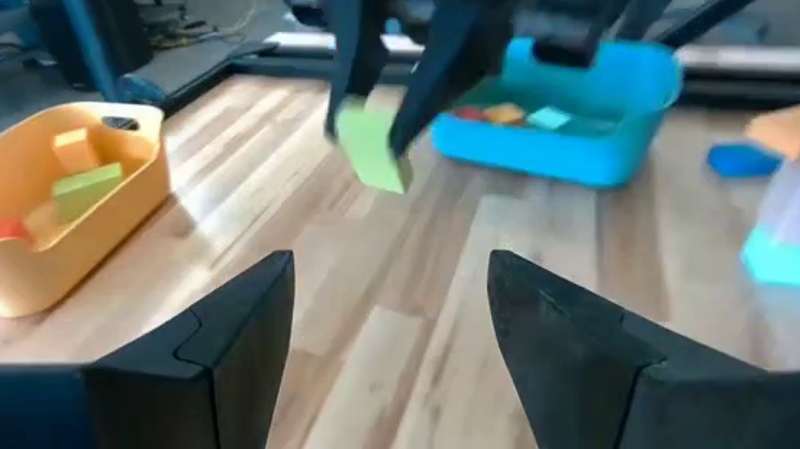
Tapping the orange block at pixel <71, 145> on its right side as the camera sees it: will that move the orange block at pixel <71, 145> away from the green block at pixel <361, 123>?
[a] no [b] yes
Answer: b
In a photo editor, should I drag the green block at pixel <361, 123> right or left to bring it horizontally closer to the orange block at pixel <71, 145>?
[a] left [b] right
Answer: a
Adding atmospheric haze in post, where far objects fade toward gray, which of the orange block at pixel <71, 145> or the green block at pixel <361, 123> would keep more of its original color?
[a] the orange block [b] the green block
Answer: b
